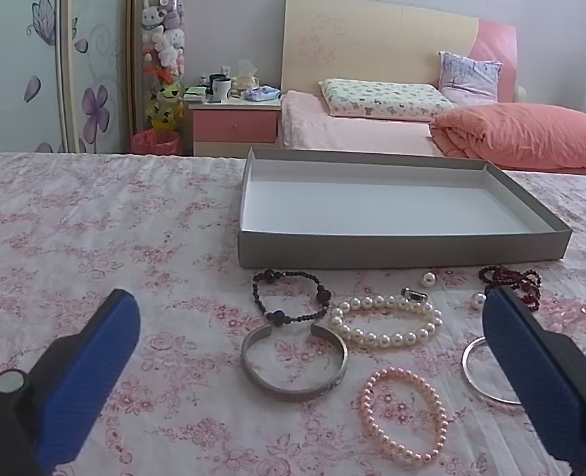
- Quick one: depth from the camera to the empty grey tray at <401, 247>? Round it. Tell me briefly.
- Close to 34 cm.
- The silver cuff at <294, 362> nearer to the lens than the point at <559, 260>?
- yep
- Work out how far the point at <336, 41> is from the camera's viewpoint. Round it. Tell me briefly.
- 211 cm or so.
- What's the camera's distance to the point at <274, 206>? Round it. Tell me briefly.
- Depth: 44 cm.
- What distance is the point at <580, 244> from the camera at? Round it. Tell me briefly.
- Approximately 39 cm.
